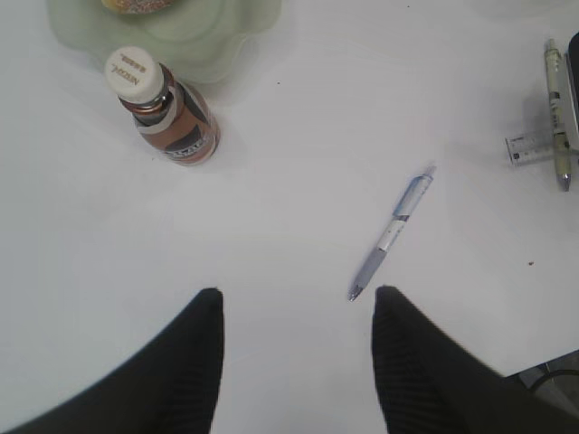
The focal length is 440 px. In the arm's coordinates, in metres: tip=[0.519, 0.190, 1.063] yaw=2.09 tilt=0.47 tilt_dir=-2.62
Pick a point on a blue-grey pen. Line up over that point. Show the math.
Blue-grey pen: pixel (419, 184)
Spot straight below the gripper: (295, 269)
Gap right in the picture ≈ 0.116 m
Gap up in the picture ≈ 0.080 m
Picture right, in the arm's axes = (cos(yaw), sin(yaw)) = (cos(2.09), sin(2.09)) = (-0.496, 0.868)
Picture up, in the arm's axes = (-sin(yaw), cos(yaw)) = (-0.868, -0.496)
Move = gap right × picture right + gap up × picture up = 0.116 × (-0.496, 0.868) + 0.080 × (-0.868, -0.496) = (-0.127, 0.061) m
New position = tip + move = (0.519, 0.190) + (-0.127, 0.061) = (0.392, 0.251) m
Distance to move = √((-0.127)² + 0.061²) = 0.141 m
Already lined up (within 0.02 m)? 0.141 ≥ 0.02, so no
